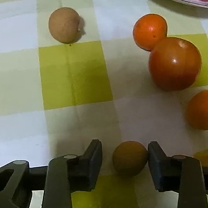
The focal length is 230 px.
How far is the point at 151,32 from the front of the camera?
18.1 centimetres

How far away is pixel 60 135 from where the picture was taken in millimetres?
172

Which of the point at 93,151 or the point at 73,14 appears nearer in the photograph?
the point at 93,151

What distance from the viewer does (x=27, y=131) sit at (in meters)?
0.169

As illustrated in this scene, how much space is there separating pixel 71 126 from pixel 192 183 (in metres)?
0.111

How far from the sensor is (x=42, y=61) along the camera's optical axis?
188 millimetres

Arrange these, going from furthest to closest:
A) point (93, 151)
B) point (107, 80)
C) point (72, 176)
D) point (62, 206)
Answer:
point (107, 80) > point (93, 151) > point (72, 176) > point (62, 206)

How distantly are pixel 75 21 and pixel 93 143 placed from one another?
0.099 metres

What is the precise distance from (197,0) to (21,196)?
239mm

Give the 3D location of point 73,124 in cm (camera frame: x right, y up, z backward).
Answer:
(-2.3, -1.6, -17.6)

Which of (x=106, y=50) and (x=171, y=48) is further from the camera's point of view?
(x=106, y=50)

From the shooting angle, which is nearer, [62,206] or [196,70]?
[62,206]

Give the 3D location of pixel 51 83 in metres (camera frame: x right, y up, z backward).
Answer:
(-0.043, 0.016, -0.183)

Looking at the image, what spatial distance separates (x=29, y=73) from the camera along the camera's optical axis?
0.600ft

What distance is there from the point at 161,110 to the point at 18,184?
13.7cm

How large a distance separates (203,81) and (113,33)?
0.312 feet

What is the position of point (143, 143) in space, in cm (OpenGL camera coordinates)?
(3.1, -3.1, -17.9)

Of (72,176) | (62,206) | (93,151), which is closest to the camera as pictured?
(62,206)

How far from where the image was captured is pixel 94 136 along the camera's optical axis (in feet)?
0.575

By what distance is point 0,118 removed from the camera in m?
0.169

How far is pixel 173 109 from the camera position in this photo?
190 millimetres

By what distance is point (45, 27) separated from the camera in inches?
7.78
